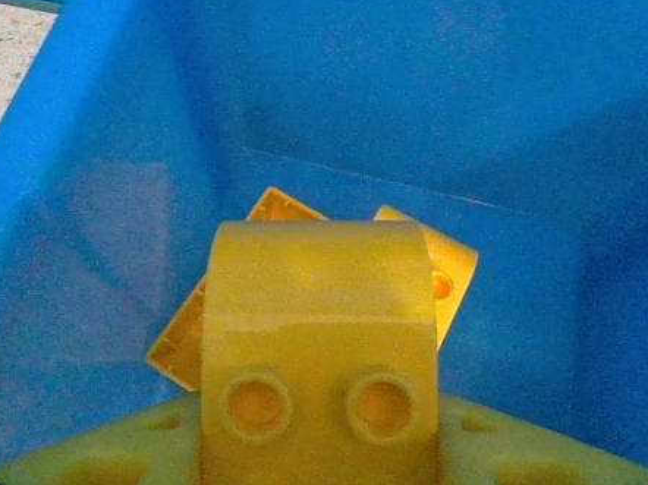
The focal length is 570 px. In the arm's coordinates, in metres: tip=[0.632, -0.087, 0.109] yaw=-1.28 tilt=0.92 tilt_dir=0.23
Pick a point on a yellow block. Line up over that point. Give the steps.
Yellow block: at (318, 306)
Spot straight below the gripper: (318, 427)
Error right in the image ≈ -0.002 m
Error up in the image ≈ 0.014 m
Image right, in the arm's axes = (cos(yaw), sin(yaw)) = (cos(-1.28), sin(-1.28)) = (0.287, -0.958)
Image up, in the arm's axes = (-sin(yaw), cos(yaw)) = (0.958, 0.287)
Move = error right * image right + error up * image up = -0.002 * (0.287, -0.958) + 0.014 * (0.958, 0.287) = (0.013, 0.006) m
Goal = tip + move = (0.632, -0.087) + (0.013, 0.006) = (0.645, -0.081) m
Length of the move = sqrt(0.013^2 + 0.006^2) = 0.014 m
Lined up before the move (within 0.02 m)? 0.014 < 0.02, so yes
